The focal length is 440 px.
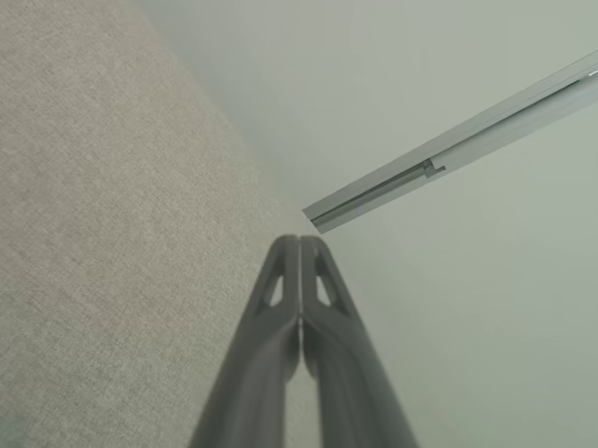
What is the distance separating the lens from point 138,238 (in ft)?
0.771

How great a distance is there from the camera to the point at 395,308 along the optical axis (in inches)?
35.72

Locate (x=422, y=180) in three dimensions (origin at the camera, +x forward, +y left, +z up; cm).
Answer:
(75.4, -21.3, 7.6)

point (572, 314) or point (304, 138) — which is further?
point (572, 314)

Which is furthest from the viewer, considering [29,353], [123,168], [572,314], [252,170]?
[572,314]

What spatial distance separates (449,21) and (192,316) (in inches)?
22.81

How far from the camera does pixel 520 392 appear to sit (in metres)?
1.022

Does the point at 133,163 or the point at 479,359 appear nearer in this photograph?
the point at 133,163

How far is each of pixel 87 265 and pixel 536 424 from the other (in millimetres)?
1204

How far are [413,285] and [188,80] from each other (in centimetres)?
64.1

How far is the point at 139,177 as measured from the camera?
26.0 cm

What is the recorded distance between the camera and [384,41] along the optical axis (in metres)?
0.636

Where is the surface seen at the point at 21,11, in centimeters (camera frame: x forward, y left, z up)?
(24.8, 15.9, 12.3)

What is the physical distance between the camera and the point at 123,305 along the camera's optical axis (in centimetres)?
20.7

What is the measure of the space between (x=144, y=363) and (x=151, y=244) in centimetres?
6.7

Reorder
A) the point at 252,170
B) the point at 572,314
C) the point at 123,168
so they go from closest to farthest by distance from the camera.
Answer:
1. the point at 123,168
2. the point at 252,170
3. the point at 572,314

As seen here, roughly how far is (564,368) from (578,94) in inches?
25.27

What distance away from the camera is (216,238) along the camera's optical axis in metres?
0.294

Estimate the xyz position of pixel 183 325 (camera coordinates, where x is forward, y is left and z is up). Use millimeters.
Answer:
(232, 60, -54)

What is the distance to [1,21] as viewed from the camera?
0.753 feet

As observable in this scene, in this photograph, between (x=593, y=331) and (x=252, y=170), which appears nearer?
(x=252, y=170)

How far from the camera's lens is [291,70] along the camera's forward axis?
663 mm

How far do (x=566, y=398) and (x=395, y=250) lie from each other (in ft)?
2.020
